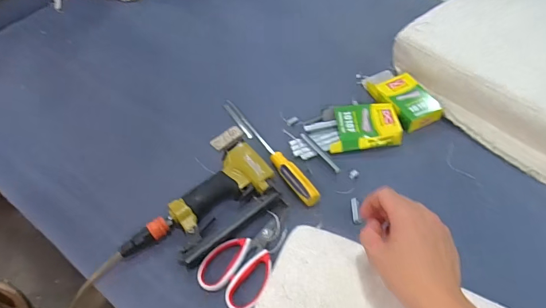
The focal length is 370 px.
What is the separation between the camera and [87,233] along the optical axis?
0.630 m

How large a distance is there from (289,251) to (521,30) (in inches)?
25.41

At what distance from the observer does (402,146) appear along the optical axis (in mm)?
686

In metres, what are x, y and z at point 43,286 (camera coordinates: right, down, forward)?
(-0.866, 0.498, 1.411)

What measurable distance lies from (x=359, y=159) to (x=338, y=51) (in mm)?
316

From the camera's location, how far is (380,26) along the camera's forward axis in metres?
0.947

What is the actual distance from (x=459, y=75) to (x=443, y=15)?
0.177 meters

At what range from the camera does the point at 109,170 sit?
2.282ft

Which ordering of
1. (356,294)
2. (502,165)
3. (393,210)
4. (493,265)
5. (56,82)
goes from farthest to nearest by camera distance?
1. (56,82)
2. (502,165)
3. (493,265)
4. (356,294)
5. (393,210)

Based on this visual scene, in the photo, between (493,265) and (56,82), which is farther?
(56,82)

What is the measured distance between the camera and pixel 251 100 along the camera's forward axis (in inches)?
30.58

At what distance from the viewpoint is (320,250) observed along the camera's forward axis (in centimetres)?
48.0

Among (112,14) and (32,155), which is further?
(112,14)

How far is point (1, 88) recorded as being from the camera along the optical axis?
0.814m

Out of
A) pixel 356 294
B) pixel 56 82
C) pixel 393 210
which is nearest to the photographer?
pixel 393 210

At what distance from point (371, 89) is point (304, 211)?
320 millimetres

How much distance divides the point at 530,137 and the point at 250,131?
497 mm

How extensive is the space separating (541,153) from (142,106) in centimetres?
75.1

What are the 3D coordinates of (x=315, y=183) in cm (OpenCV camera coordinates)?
(7.4, 5.0, 65.0)

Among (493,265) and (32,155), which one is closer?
(493,265)

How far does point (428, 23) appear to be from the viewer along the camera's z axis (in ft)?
2.594

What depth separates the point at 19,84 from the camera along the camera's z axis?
0.808m

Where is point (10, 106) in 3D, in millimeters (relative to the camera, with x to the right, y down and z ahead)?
(-540, -97, 768)
